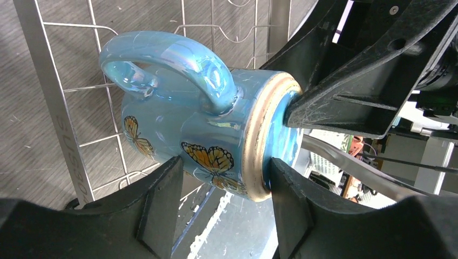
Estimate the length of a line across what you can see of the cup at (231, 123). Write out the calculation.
Physical size: about 12.9 cm
Opposite edges: (113, 82), (298, 147)
Size in pixels = sqrt((298 - 113)^2 + (147 - 82)^2) = 196 px
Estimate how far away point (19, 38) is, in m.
0.157
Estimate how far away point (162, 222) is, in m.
0.099
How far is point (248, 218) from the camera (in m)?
0.532
